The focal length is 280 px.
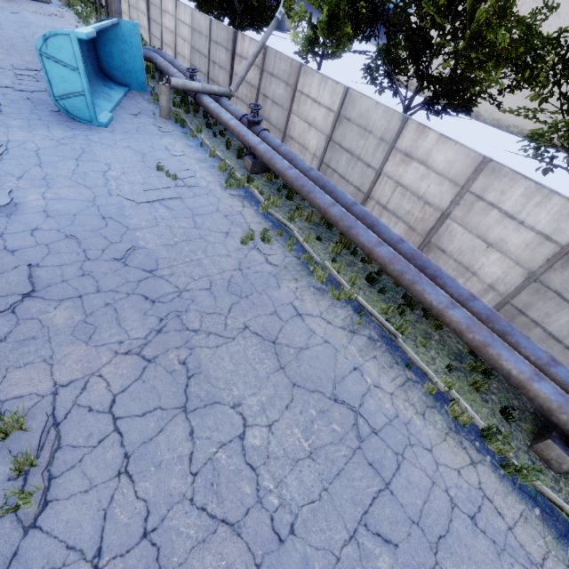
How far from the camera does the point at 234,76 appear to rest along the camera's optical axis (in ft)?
52.6

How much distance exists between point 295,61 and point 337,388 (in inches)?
531

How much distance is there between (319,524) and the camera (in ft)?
13.4

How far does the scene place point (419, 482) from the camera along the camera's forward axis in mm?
4887

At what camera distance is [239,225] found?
892 centimetres

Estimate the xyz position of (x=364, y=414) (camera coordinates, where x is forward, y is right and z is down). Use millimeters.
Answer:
(5469, 1547, 2504)

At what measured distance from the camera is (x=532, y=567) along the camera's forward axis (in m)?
4.44

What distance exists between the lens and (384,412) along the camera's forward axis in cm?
565

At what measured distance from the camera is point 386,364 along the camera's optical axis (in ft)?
21.5

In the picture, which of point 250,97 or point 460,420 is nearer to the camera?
point 460,420

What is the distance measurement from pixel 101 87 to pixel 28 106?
374cm

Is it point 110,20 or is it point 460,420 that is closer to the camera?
point 460,420

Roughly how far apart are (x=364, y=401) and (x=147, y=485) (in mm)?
3934

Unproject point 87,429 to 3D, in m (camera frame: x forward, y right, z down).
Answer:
(4.15, -2.87, 2.12)

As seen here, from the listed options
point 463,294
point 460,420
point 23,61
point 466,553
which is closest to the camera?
point 466,553

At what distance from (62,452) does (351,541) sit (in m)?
4.23

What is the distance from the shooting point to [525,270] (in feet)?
25.4

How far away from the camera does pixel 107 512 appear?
360cm

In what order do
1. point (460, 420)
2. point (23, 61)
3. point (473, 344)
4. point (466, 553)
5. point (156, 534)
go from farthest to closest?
point (23, 61) > point (473, 344) > point (460, 420) > point (466, 553) > point (156, 534)

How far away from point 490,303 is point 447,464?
213 inches

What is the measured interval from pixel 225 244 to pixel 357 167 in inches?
254

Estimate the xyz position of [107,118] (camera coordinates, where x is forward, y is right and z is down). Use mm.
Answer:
(11344, -7072, -6611)
